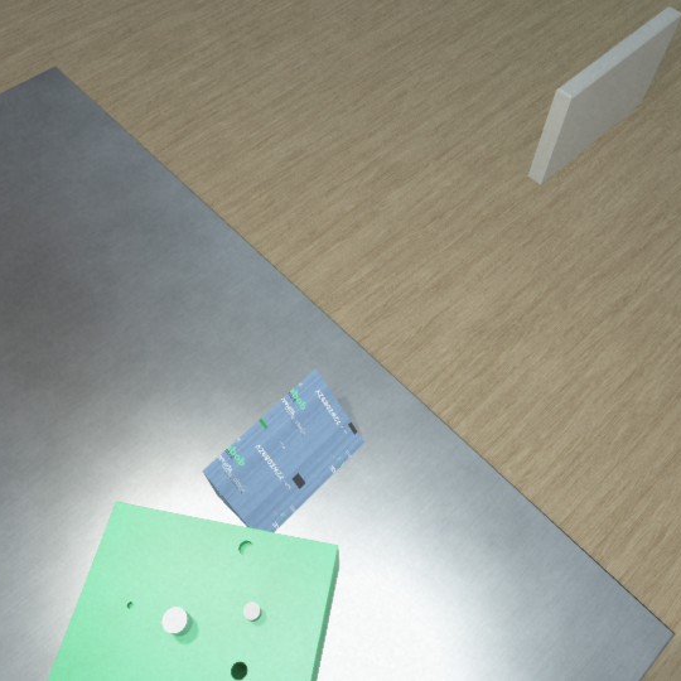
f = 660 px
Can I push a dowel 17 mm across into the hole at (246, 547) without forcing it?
No
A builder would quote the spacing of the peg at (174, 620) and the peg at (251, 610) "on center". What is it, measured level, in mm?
44 mm
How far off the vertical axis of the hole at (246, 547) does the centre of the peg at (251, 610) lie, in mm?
39 mm
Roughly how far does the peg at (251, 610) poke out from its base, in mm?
10 mm
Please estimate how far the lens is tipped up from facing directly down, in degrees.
30°
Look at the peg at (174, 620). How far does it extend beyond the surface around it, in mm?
16 mm
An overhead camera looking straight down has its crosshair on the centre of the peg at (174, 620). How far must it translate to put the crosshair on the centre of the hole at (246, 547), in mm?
57 mm
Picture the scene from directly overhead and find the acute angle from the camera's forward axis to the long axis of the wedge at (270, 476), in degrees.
45°
